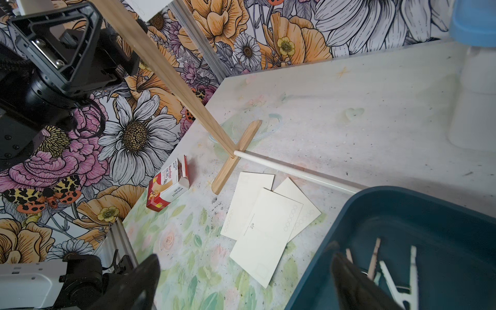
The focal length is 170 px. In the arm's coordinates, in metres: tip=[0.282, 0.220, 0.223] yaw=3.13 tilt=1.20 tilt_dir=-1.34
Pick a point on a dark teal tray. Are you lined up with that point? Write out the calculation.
Dark teal tray: at (385, 217)
Going straight down, the gripper lands at: (325, 289)
Error right in the picture ≈ 0.099 m
Error up in the picture ≈ 0.074 m
Picture right, in the arm's axes = (cos(yaw), sin(yaw)) = (cos(3.13), sin(3.13)) = (-1.000, 0.012)
Picture up, in the arm's axes = (-sin(yaw), cos(yaw)) = (-0.012, -1.000)
Move = error right × picture right + error up × picture up = 0.099 × (-1.000, 0.012) + 0.074 × (-0.012, -1.000) = (-0.100, -0.073) m
New position = tip + move = (0.282, 0.220) + (-0.100, -0.073) = (0.182, 0.147) m
Length of the move = √((-0.100)² + (-0.073)²) = 0.124 m
Lined up (within 0.02 m)? 0.124 ≥ 0.02, so no
